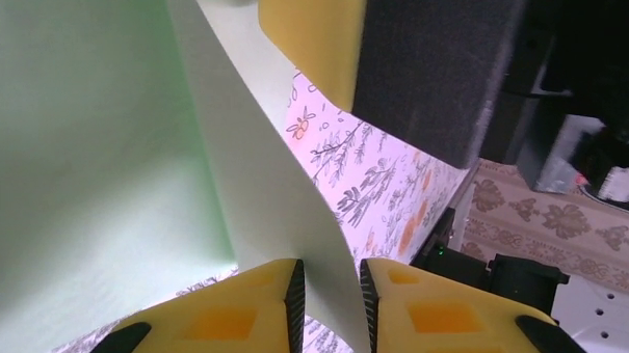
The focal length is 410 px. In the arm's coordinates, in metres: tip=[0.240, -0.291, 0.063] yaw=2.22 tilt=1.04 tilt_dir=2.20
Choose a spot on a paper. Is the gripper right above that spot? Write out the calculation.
Paper: at (278, 217)
Where the gripper would land: (331, 274)
Gap right in the image ≈ 0.004 m
Gap up in the image ≈ 0.007 m
Image right, in the arm's axes = (cos(yaw), sin(yaw)) = (cos(2.22), sin(2.22)) = (-0.605, 0.797)
Image up, in the arm's axes = (-sin(yaw), cos(yaw)) = (-0.797, -0.605)
Move = gap right × image right + gap up × image up = 0.004 × (-0.605, 0.797) + 0.007 × (-0.797, -0.605) = (-0.008, -0.001) m
Goal = tip + move = (0.240, -0.291) + (-0.008, -0.001) = (0.232, -0.292) m
Distance to move = √((-0.008)² + (-0.001)²) = 0.008 m
Lined up (within 0.02 m)? 0.008 < 0.02, so yes
